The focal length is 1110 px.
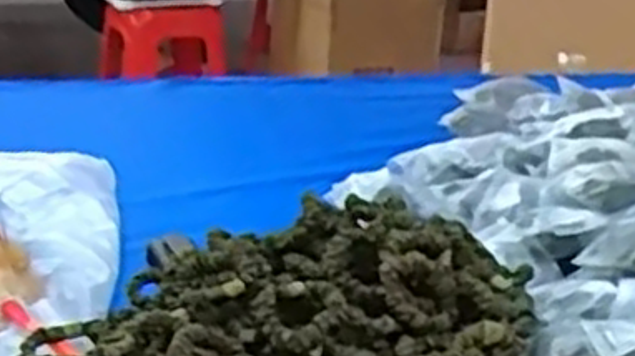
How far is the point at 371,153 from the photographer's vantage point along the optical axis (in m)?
1.411

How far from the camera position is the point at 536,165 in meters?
1.219

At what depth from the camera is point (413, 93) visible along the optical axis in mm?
1701

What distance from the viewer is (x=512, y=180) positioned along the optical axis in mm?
1165

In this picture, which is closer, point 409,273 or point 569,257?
point 409,273

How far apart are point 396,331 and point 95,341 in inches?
8.52

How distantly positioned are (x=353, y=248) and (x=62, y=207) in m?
0.391

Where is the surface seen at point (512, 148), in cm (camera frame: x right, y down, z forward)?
(22.0, -3.2, 126.0)

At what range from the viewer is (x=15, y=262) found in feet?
2.872

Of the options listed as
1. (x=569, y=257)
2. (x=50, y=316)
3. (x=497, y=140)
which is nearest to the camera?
(x=50, y=316)

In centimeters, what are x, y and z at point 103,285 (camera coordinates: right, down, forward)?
(-18.9, 9.5, 97.5)

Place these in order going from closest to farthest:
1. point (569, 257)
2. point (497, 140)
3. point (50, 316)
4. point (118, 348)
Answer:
point (118, 348) → point (50, 316) → point (569, 257) → point (497, 140)

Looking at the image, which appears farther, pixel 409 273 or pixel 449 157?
pixel 449 157

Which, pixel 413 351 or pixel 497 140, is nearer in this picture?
pixel 413 351

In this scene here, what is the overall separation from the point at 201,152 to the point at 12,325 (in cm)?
79.0

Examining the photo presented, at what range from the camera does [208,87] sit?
1.710 m

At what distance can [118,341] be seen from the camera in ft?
2.520

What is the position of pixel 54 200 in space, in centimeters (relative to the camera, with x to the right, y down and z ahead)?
(-26.9, 2.3, 112.5)

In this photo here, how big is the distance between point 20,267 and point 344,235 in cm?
26.0

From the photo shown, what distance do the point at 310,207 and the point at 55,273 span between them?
0.228m

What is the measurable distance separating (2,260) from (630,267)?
0.519 metres

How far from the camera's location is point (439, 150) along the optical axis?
1330mm

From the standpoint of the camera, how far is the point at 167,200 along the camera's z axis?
126.7 centimetres
